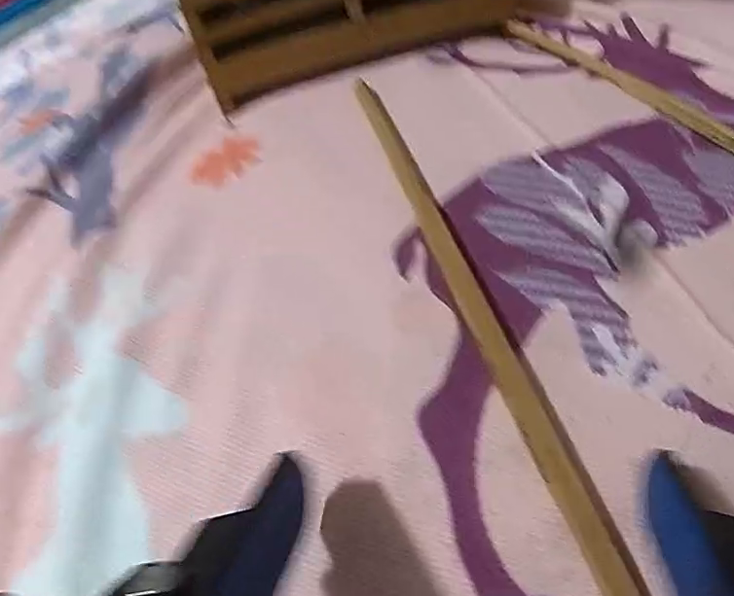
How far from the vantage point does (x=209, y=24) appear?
8.97 inches

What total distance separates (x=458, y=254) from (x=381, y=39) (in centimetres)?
13.0

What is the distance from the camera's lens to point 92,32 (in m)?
0.380

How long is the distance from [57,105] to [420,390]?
29.8 centimetres

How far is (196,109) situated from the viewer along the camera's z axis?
0.261 metres

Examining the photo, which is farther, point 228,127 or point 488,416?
point 228,127

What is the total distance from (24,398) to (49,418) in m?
0.017

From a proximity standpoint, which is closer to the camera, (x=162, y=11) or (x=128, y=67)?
(x=128, y=67)

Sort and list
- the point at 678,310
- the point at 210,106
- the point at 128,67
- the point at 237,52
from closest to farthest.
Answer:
the point at 678,310
the point at 237,52
the point at 210,106
the point at 128,67

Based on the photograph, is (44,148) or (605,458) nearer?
(605,458)

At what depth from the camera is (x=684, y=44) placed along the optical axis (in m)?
0.214

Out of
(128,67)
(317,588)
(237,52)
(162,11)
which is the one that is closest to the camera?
(317,588)

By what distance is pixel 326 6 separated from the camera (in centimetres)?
23.0

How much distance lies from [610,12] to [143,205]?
0.220 m

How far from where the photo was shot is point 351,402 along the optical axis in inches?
5.78

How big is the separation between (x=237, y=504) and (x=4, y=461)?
0.088 m

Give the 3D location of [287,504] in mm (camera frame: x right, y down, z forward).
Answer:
(-15, 36, 102)

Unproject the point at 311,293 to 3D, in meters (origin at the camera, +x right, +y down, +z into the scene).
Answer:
(-0.016, -0.001, 0.172)

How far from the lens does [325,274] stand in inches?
6.90

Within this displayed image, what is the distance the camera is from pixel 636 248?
156 mm

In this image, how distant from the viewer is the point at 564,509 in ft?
0.384

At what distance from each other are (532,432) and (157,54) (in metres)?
0.298

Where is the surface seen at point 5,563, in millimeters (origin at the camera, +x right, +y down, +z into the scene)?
(-108, 73, 138)
